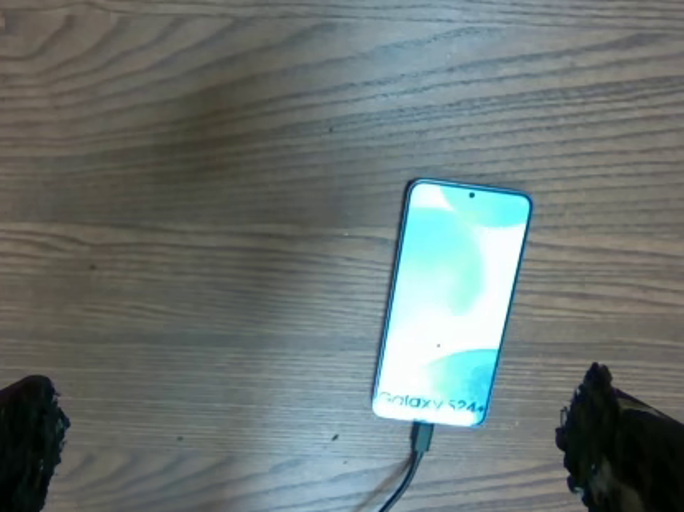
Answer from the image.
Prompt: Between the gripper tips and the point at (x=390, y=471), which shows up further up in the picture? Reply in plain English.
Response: In the picture, the gripper tips appear further up.

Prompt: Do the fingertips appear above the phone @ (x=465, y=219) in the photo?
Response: No.

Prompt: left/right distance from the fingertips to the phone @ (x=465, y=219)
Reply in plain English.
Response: To line the gripper up with the phone @ (x=465, y=219), it needs to move 9 cm to the right.

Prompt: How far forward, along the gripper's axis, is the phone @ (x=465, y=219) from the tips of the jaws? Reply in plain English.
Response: The phone @ (x=465, y=219) lies ahead of the gripper tips, along the gripper axis, by 22 cm.

